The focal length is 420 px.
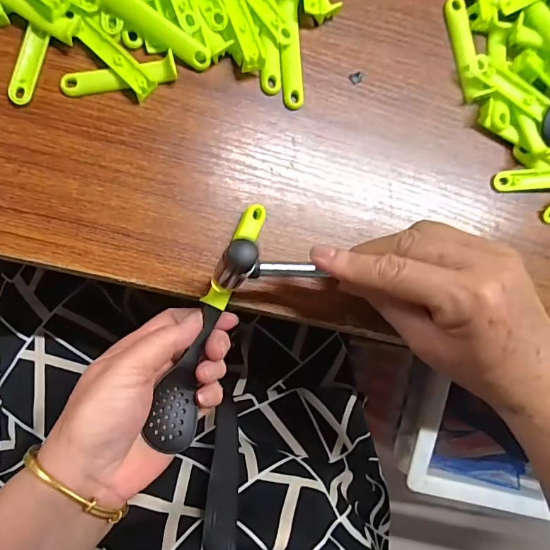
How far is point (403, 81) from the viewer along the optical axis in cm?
34.2

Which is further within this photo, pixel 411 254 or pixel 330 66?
pixel 330 66

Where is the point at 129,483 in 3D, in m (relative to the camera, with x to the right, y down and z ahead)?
(-0.085, 0.123, 0.225)

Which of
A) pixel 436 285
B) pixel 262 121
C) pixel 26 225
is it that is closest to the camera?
pixel 436 285

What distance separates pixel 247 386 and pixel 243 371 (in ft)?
0.06

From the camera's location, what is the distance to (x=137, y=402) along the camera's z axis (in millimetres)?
224

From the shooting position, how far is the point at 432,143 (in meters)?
0.34

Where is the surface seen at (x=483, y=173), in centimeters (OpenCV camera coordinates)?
(15.6, -7.5, 35.4)

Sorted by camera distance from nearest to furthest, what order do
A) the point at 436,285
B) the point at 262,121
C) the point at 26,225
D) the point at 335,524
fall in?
the point at 436,285
the point at 26,225
the point at 262,121
the point at 335,524

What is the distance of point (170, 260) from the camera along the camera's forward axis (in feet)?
0.94

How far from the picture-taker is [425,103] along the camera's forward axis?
345mm

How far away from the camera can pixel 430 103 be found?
0.35 meters

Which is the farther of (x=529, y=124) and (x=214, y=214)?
(x=529, y=124)

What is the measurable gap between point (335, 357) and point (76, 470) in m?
0.31

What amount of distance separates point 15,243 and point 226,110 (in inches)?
6.75

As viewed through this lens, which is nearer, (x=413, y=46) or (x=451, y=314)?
(x=451, y=314)

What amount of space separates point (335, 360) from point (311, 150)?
0.24 m

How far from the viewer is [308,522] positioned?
0.33 meters

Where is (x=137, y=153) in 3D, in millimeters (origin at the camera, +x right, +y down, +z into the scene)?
(-95, -82, 288)

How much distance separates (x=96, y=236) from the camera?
276 millimetres

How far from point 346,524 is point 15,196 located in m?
0.37

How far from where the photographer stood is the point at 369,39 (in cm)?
33.8

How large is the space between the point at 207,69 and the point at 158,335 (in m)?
0.19
